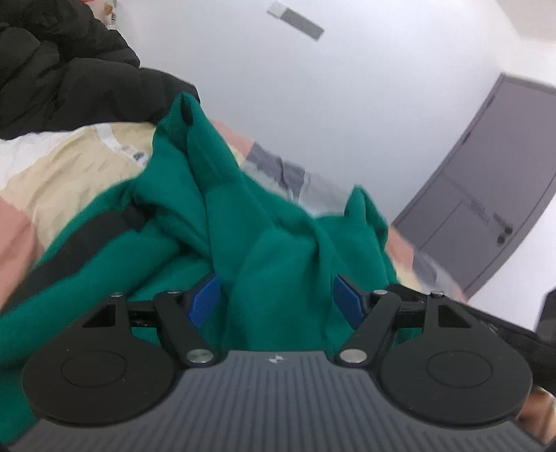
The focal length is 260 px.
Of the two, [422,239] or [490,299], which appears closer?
[490,299]

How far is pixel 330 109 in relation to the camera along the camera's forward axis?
4.650 ft

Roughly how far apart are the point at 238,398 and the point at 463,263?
1528mm

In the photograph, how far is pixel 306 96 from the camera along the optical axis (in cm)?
137.5

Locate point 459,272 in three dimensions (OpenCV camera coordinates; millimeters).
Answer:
(1001, 304, 1151)

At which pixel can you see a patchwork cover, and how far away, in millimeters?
[70, 167], 228 millimeters

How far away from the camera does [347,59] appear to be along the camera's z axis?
1255 millimetres

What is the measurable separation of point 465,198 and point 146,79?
1679 millimetres

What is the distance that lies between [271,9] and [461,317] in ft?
5.13

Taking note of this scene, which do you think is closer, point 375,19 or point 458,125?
point 375,19

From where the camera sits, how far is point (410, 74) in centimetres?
127.6

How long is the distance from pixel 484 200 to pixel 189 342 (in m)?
1.65

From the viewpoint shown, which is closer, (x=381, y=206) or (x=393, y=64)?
(x=393, y=64)

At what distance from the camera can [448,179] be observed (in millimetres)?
1480

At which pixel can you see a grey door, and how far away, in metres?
(487, 195), 1.147 metres

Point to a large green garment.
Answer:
(243, 226)

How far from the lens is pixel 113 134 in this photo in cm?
33.4

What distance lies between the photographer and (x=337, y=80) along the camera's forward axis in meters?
1.32

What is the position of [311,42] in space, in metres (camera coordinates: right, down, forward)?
(0.184, -0.978, 1.206)

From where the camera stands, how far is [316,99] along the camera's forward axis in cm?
138.7
